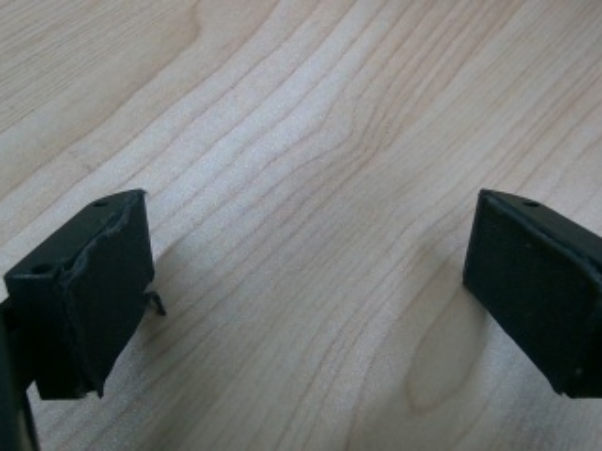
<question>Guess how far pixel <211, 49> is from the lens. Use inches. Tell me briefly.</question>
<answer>In this image, the depth of pixel <211, 49> is roughly 5.2 in.</answer>
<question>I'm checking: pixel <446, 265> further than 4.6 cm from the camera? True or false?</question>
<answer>True</answer>
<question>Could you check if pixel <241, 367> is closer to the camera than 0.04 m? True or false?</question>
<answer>False</answer>
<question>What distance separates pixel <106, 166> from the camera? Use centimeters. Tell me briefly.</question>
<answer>Pixel <106, 166> lies at roughly 11.1 cm from the camera.</answer>
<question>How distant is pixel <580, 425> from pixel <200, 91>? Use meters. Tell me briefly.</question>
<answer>The straight-line distance between pixel <200, 91> and pixel <580, 425> is 0.129 m.</answer>
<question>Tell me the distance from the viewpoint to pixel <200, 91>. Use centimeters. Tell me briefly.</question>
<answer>The range from the camera to pixel <200, 91> is 12.4 cm.</answer>
